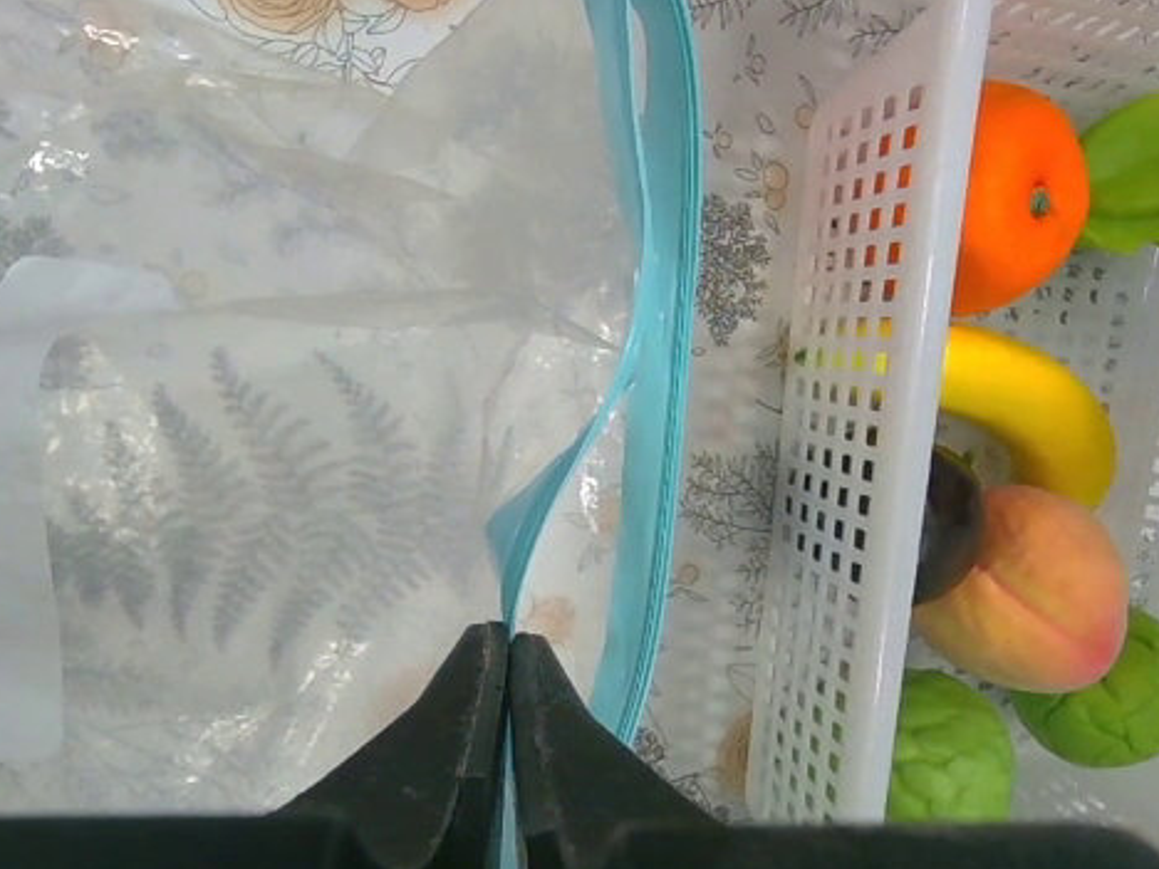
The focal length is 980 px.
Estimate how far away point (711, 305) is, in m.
0.344
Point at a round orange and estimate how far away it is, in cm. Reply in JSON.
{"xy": [1026, 201], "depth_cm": 30.8}
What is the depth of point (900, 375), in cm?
26.0
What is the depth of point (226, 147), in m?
0.273
